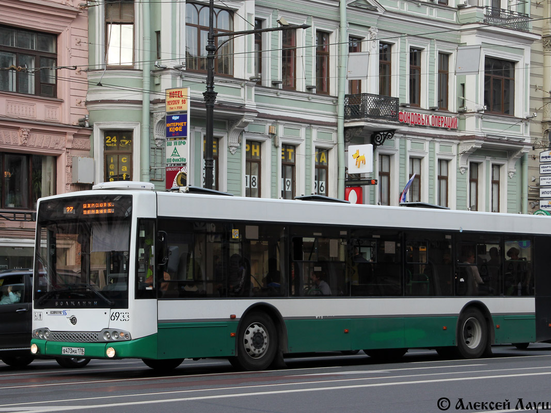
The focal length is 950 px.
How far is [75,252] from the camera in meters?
13.9

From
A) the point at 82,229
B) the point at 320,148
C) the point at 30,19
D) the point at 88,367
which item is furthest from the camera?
the point at 320,148

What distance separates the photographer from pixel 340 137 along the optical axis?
3344 centimetres

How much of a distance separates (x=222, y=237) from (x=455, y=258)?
558 cm

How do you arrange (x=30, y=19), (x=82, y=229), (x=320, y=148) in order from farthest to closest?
(x=320, y=148) > (x=30, y=19) > (x=82, y=229)

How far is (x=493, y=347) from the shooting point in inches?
944

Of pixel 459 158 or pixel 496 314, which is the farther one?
pixel 459 158

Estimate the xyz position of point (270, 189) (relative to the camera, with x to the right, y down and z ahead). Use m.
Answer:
(-0.17, -0.58, 31.87)

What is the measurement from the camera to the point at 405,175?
118 ft

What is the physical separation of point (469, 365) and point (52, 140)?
616 inches

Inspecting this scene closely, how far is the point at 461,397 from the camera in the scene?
11280 mm

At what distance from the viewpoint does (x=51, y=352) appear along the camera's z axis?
1401 centimetres

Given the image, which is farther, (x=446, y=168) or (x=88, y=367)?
(x=446, y=168)

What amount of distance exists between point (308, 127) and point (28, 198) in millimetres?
10237

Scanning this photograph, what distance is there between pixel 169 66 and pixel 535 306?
13703mm

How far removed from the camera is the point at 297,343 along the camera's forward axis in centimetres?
1562

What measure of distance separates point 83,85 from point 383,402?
19.9 m

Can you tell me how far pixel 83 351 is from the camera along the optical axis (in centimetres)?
1362

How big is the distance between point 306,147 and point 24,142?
10.2 m

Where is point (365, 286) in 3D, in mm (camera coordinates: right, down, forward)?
(1594, 1408, 16786)

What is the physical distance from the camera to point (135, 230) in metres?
13.6

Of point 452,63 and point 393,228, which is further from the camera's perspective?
point 452,63

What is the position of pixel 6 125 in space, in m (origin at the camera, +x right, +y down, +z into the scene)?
(-7.56, -2.27, 26.70)
